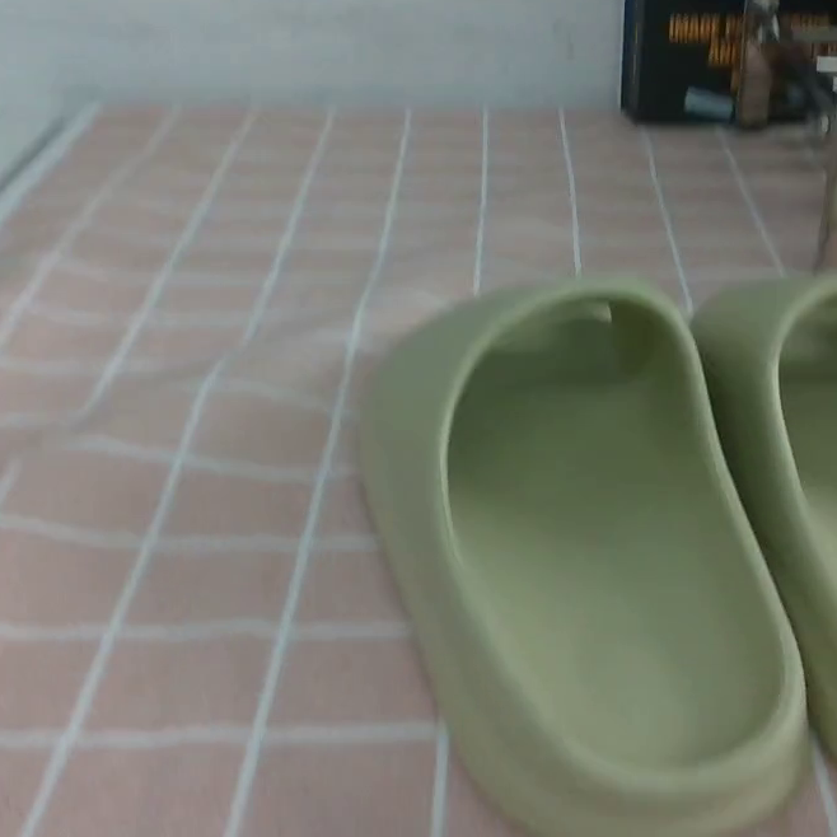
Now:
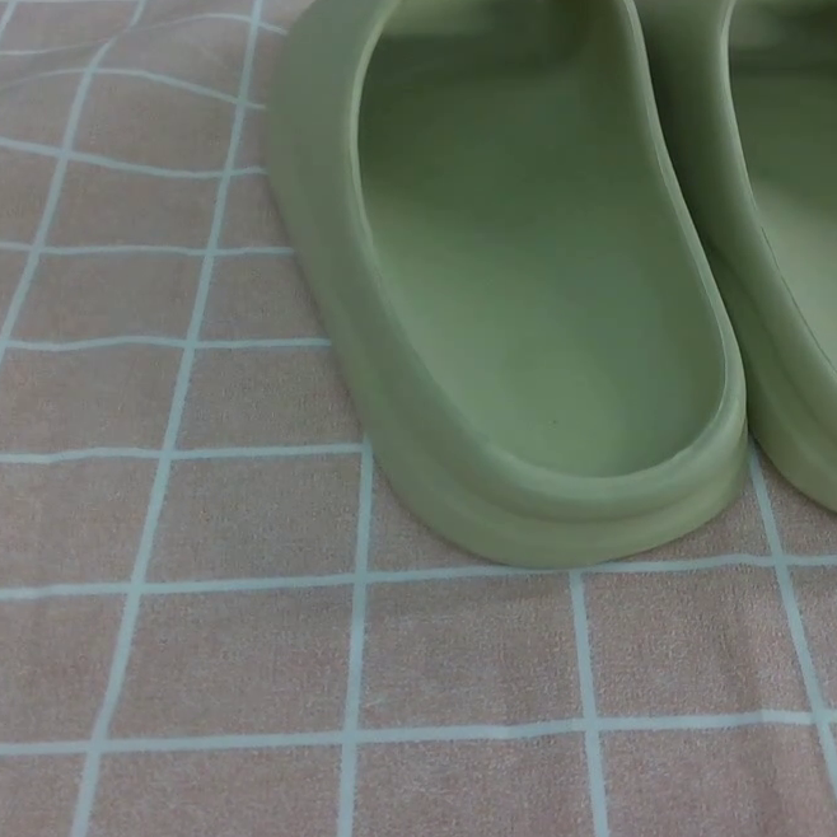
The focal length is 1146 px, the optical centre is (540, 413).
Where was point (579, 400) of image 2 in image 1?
[644, 689]
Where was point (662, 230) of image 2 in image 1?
[719, 529]
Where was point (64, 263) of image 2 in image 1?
[172, 557]
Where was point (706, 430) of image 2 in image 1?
[769, 724]
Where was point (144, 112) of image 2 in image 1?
[250, 419]
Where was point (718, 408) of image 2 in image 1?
[779, 703]
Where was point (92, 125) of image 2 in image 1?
[204, 431]
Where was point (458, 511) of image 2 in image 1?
[530, 799]
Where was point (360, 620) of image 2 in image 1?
out of view
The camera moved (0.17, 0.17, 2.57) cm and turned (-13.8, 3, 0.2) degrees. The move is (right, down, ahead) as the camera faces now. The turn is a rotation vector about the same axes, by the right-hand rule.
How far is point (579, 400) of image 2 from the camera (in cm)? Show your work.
Same point in image 1: (644, 689)
Lens distortion: small
Without the rotation = (644, 689) rotated by (13.8, -3, -0.2) degrees = (582, 407)
Shift in y = 407 - 400 = 7 px, too small to triangulate
Depth by eye ≈ 28.4 cm
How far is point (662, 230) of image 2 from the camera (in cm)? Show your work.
Same point in image 1: (719, 529)
Lens distortion: small
Without the rotation = (719, 529) rotated by (13.8, -3, -0.2) degrees = (658, 251)
Shift in y = 251 - 230 = 21 px
Pixels from centre = 251 - 413 = -162 px
Depth = (focal length × move down - pixels from centre × move ahead) / shift = (1146 × 0.17 - (-162) × 2.57) / 21 = (194.82 - (-416.34)) / 21 = 611.16 / 21 = 29.1 cm
